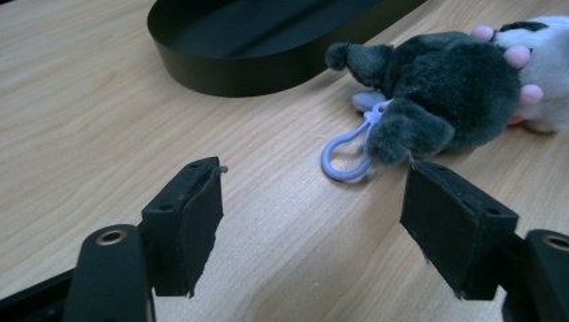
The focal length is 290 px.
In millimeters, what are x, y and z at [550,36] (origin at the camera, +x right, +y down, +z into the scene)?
(126, -59, 137)

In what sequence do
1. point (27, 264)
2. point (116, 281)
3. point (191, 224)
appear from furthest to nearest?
point (27, 264) → point (191, 224) → point (116, 281)

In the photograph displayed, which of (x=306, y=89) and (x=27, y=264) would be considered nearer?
(x=27, y=264)

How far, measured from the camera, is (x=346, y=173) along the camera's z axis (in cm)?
15.3

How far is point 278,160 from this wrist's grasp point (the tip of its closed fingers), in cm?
5.6

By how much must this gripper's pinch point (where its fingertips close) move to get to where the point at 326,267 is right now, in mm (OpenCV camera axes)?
(9, 40, 16)

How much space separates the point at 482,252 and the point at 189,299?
0.111 meters

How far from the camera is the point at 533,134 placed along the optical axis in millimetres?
167

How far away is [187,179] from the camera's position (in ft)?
0.280

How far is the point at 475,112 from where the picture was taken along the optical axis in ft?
0.436

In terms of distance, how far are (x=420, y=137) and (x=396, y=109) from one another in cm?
2.0

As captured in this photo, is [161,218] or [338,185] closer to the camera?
[161,218]

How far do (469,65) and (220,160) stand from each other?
13.6 centimetres

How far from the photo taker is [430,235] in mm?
83

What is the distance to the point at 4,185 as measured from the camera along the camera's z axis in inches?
6.64

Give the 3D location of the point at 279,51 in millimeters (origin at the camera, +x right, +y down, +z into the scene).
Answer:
(-3, -70, 186)

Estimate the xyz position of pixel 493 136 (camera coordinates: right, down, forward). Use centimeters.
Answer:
(10.3, -1.2, 14.2)

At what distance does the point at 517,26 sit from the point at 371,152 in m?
0.109

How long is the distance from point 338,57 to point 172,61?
114 millimetres

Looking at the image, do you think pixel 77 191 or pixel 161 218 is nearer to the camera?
pixel 161 218

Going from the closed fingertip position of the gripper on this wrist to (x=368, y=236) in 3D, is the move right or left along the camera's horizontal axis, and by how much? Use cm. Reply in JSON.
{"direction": "right", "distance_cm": 3.0}

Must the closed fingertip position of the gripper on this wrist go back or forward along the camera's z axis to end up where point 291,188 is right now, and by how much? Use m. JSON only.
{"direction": "forward", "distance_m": 0.042}

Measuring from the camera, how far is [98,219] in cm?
15.1

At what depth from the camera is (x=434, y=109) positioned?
13.6cm

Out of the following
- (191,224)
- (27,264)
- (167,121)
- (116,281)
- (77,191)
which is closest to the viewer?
(116,281)

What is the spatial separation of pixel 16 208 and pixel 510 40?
0.899 ft

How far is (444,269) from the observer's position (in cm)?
7.7
